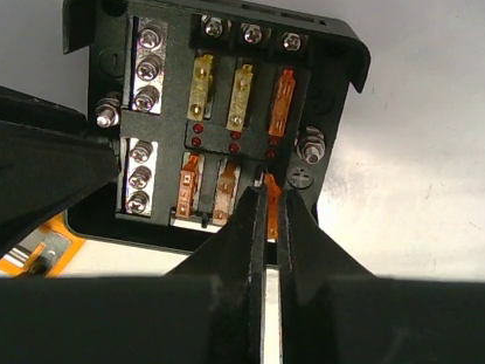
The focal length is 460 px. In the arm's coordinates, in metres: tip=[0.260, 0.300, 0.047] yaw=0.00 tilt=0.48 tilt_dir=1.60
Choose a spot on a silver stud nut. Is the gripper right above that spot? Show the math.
Silver stud nut: at (310, 145)
Spot straight below the gripper: (265, 184)
Gap right in the image ≈ 0.015 m
Gap up in the image ≈ 0.013 m
Image right, in the arm's axes = (cos(yaw), sin(yaw)) = (cos(0.00), sin(0.00)) = (1.000, 0.000)
Image up, in the arm's axes = (-sin(yaw), cos(yaw)) = (0.000, 1.000)
Move = gap right × image right + gap up × image up = 0.015 × (1.000, 0.000) + 0.013 × (0.000, 1.000) = (0.015, 0.013) m
Goal = tip + move = (0.260, 0.300) + (0.015, 0.013) = (0.275, 0.313) m
Distance to move = √(0.015² + 0.013²) = 0.01985 m
Lined up (within 0.02 m)? 0.01985 < 0.02, so yes
